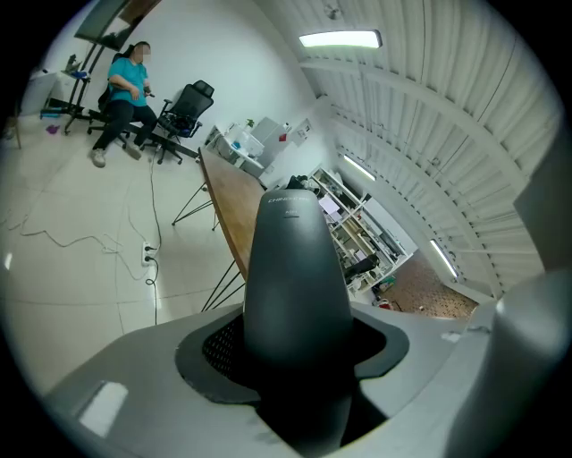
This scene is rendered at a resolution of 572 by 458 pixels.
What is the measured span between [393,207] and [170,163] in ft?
15.422

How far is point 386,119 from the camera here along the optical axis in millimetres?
1389

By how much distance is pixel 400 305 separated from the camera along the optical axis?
336.0 centimetres

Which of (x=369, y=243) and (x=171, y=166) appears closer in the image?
(x=171, y=166)

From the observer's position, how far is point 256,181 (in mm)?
1051

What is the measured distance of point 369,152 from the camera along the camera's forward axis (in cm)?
244.2

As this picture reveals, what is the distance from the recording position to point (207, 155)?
670 mm

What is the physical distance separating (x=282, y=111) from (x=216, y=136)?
1.340m

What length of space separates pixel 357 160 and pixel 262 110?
2735mm

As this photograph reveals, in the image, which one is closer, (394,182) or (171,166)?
(171,166)

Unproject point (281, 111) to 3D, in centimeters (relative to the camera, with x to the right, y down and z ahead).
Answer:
(-11.9, -213.2, 195.2)

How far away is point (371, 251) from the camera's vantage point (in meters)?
2.814

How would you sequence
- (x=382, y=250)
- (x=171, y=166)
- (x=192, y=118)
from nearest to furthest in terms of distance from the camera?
1. (x=192, y=118)
2. (x=171, y=166)
3. (x=382, y=250)

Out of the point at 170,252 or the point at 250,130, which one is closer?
the point at 170,252

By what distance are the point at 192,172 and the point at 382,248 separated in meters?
4.004

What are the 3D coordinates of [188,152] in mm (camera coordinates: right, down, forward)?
(-1599, -1233, 1670)

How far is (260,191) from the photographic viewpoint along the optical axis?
93.1 centimetres

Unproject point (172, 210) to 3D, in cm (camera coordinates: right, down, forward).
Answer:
(-102.5, -16.9, 95.9)

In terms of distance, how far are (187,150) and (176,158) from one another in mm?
325

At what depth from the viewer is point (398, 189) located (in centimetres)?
261.4

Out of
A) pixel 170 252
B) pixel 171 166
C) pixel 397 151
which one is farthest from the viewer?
pixel 397 151

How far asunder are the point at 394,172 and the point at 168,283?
3735mm

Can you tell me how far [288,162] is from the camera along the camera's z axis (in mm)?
2858
